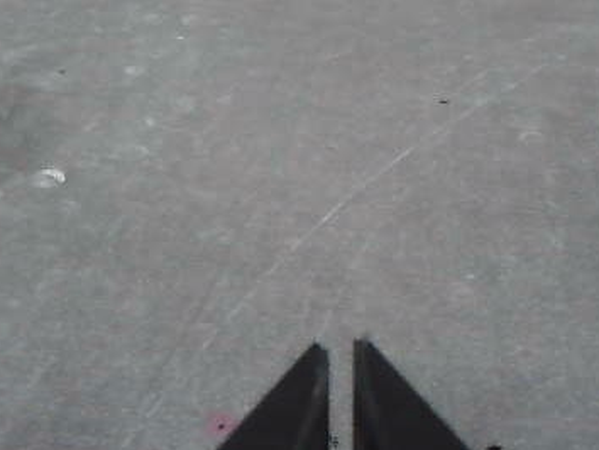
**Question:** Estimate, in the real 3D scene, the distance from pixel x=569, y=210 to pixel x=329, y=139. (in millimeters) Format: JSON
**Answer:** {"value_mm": 128}

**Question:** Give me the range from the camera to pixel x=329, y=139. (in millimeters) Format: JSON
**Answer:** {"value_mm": 403}

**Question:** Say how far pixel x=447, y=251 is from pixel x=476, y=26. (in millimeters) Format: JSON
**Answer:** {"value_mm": 264}

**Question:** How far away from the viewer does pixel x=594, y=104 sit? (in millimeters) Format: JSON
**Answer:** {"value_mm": 451}

